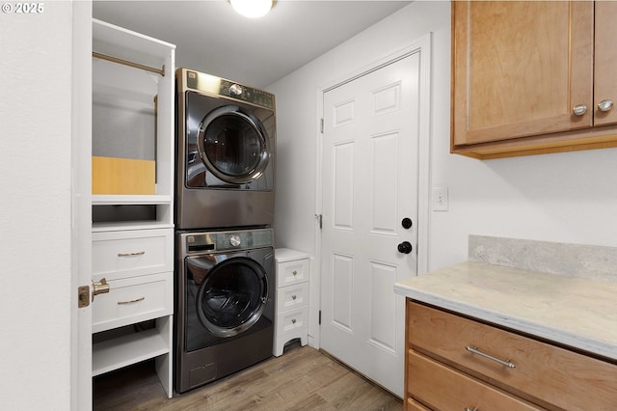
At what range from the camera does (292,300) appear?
2.25 metres

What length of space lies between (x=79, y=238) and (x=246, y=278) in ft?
4.80

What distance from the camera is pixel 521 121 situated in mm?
1039

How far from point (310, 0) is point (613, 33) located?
4.56 feet

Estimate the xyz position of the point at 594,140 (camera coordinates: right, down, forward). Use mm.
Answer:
(1013, -231, 1005)

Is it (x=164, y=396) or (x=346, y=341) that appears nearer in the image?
(x=164, y=396)

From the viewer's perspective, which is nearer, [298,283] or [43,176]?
[43,176]

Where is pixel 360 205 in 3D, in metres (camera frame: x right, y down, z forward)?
(0.36, 0.00, 2.00)

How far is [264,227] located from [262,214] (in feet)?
0.39

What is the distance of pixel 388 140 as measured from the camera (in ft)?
5.99

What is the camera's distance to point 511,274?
1.19 m

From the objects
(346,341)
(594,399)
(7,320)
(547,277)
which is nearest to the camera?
(7,320)

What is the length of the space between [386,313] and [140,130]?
7.44 feet

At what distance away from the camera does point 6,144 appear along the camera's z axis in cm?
42

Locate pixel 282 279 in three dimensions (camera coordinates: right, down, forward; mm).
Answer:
(-197, 570, 2189)

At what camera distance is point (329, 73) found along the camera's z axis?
224 cm

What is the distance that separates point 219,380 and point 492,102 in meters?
2.18

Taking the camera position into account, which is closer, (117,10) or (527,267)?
(527,267)

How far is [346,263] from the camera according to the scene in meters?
2.11

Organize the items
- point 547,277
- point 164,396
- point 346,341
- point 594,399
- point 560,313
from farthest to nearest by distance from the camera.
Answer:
point 346,341
point 164,396
point 547,277
point 560,313
point 594,399

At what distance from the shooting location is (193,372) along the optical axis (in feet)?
5.74

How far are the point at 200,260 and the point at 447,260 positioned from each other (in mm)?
1444

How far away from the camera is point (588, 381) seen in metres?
0.67
